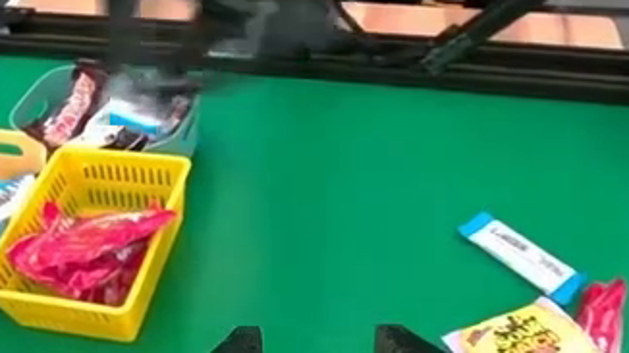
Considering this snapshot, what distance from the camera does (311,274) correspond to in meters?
0.470

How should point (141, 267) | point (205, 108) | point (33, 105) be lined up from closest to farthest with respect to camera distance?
1. point (141, 267)
2. point (33, 105)
3. point (205, 108)

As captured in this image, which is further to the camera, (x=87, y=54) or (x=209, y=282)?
(x=87, y=54)

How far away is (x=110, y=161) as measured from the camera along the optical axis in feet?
1.597

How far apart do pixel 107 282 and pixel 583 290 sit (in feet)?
1.112

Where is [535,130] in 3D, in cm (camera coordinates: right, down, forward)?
(20.1, -4.1, 61.2)

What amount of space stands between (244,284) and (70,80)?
0.875ft

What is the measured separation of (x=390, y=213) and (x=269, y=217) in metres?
0.100

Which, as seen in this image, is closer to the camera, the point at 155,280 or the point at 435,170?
the point at 155,280

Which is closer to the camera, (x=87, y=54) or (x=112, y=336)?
(x=112, y=336)

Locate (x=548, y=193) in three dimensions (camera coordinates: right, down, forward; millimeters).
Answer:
(193, 16, 547)

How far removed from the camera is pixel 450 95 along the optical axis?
65.3 centimetres

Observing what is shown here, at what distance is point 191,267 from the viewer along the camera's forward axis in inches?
18.60

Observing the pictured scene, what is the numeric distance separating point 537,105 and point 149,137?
375 mm

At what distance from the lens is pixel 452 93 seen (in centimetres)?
65.6

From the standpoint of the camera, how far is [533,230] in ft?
1.684

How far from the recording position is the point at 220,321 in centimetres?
43.6

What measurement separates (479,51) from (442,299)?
0.321 m

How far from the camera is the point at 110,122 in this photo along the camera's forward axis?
506mm

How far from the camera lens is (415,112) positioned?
63.0 cm

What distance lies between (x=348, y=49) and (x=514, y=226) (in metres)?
0.275

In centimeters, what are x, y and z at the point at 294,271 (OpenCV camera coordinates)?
(-1.6, 7.2, 47.3)

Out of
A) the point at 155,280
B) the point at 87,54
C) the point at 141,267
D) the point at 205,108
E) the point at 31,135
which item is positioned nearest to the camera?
the point at 141,267
